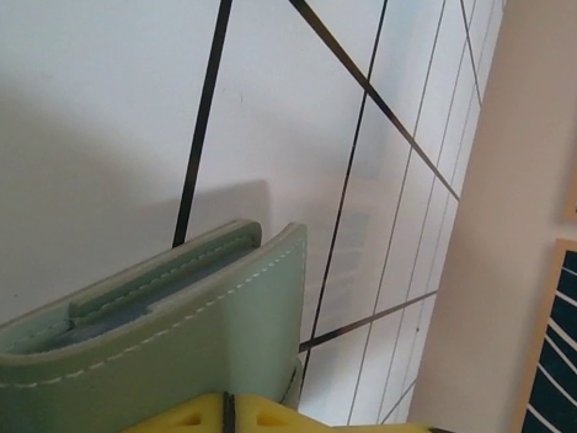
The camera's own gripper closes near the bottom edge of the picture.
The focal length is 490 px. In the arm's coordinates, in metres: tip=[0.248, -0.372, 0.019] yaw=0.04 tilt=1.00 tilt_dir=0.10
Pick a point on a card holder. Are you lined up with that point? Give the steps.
Card holder: pixel (201, 319)
Where the gripper would land, going straight down: (148, 382)
Error right in the picture ≈ -0.002 m
Error up in the picture ≈ 0.023 m
Picture right, in the arm's axes = (cos(yaw), sin(yaw)) = (cos(0.04), sin(0.04)) = (0.999, 0.040)
Picture up, in the arm's axes = (-sin(yaw), cos(yaw)) = (-0.040, 0.999)
Move = error right × picture right + error up × picture up = -0.002 × (0.999, 0.040) + 0.023 × (-0.040, 0.999) = (-0.003, 0.023) m
Target = tip + move = (0.248, -0.372) + (-0.003, 0.023) = (0.245, -0.349) m
Length of the move = √((-0.003)² + 0.023²) = 0.023 m
Lined up (within 0.02 m)? 0.023 ≥ 0.02, so no
